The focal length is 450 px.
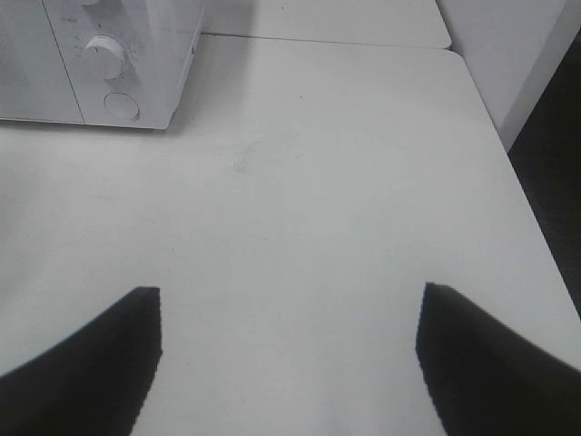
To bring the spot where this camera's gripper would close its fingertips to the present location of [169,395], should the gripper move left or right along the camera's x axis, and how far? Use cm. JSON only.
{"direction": "left", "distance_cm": 9.1}

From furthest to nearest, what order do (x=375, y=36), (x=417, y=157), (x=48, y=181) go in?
(x=375, y=36) → (x=417, y=157) → (x=48, y=181)

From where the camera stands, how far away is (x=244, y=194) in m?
0.479

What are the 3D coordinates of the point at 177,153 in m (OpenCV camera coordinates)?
(-0.128, -0.053, 0.515)

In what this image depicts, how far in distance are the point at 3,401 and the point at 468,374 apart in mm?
84

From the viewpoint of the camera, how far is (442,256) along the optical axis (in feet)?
1.444

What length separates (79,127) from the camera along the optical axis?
0.535 meters

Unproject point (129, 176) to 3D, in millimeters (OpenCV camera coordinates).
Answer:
(-172, -25, 487)

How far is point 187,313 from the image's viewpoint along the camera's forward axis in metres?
0.386

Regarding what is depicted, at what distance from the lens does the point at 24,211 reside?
0.449 meters

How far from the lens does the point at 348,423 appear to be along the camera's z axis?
1.098ft

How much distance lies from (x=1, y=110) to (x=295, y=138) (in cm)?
32.8

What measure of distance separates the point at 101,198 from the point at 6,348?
0.161 metres

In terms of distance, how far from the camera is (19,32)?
434 mm

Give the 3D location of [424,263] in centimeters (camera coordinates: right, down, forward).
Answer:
(12.7, 6.1, 43.3)

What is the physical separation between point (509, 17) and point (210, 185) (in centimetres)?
41.5

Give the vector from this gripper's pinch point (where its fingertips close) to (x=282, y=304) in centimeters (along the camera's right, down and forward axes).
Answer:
(-0.7, 6.0, 27.5)

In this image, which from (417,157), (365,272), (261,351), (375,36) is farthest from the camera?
(375,36)

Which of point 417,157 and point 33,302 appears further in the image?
point 417,157

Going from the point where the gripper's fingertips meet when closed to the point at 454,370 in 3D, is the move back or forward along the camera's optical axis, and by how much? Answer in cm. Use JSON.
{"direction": "back", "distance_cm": 2.0}

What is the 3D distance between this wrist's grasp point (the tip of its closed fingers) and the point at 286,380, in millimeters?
257

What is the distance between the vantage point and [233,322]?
382 mm

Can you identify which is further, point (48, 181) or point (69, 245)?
point (48, 181)

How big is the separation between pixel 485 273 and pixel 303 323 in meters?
0.181

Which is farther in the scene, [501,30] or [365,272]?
[501,30]

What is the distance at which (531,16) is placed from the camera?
1.668 ft

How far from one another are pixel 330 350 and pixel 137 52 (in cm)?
33.1
